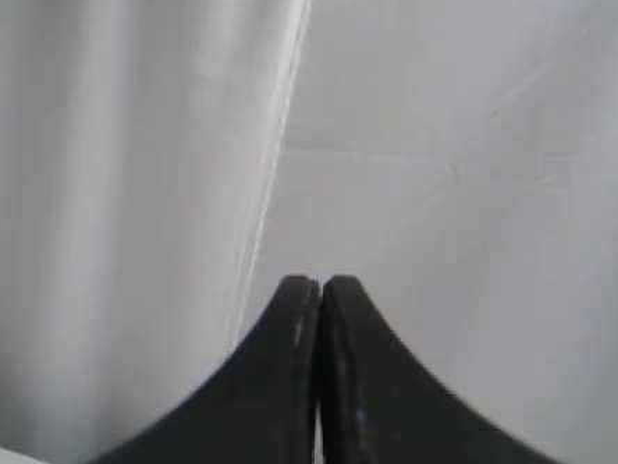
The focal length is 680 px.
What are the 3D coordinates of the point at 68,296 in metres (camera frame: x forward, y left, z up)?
(0.820, 0.282, -0.074)

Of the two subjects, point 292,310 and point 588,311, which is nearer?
point 292,310

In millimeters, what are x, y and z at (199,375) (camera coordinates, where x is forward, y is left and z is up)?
(795, 123, -161)

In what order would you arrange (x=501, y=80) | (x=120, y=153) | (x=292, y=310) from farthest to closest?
(x=120, y=153), (x=501, y=80), (x=292, y=310)

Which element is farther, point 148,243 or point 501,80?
point 148,243

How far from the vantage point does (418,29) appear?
0.694 meters

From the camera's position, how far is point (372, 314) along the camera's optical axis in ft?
0.325

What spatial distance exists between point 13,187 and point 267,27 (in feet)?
1.182

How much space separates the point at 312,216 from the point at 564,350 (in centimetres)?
29.0

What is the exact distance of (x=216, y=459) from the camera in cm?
6.3

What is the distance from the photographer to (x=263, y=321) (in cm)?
9.7

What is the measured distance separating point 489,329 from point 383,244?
0.138m

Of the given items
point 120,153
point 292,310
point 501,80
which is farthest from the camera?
point 120,153

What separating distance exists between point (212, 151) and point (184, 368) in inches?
9.83

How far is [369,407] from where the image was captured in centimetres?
7.6

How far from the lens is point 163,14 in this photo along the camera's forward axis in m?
0.734

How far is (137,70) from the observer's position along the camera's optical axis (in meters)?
0.753

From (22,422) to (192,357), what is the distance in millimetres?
236

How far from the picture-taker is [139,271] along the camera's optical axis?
0.795 meters

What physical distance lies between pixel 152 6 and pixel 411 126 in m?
0.312

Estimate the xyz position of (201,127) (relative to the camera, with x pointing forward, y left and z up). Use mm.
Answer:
(747, 119, 115)

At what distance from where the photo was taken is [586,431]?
28.00 inches

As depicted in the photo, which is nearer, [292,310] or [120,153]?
[292,310]
